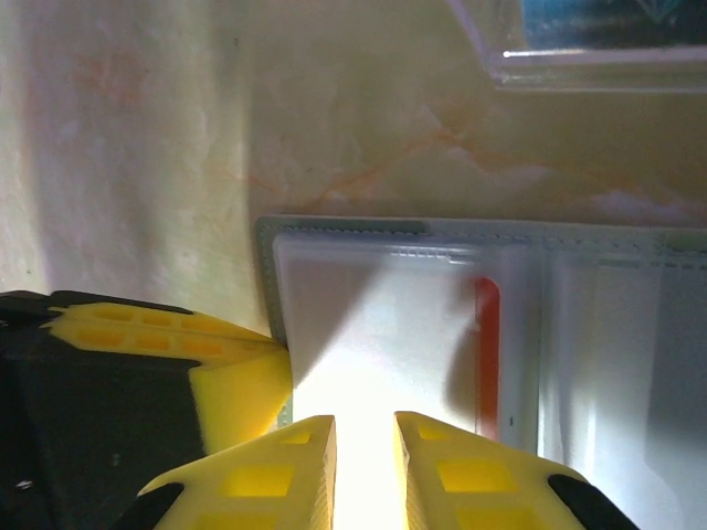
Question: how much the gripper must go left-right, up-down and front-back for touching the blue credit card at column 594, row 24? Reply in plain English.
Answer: Relative to the gripper's fingertips, the blue credit card at column 594, row 24 is positioned 0.03 metres right, 0.08 metres up and 0.00 metres forward.

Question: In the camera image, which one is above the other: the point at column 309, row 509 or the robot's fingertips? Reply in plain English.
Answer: In the camera image, the robot's fingertips are above the point at column 309, row 509.

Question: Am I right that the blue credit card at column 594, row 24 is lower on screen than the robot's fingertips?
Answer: No.

